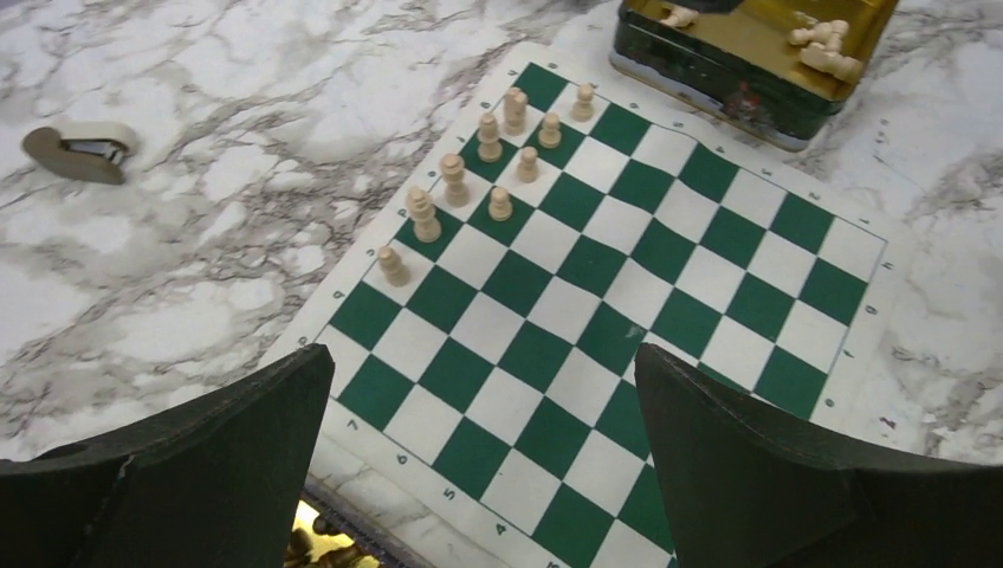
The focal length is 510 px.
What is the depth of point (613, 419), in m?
0.318
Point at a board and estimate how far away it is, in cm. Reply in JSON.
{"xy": [677, 245], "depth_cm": 35.7}
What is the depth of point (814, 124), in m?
0.351
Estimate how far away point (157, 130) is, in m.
0.401
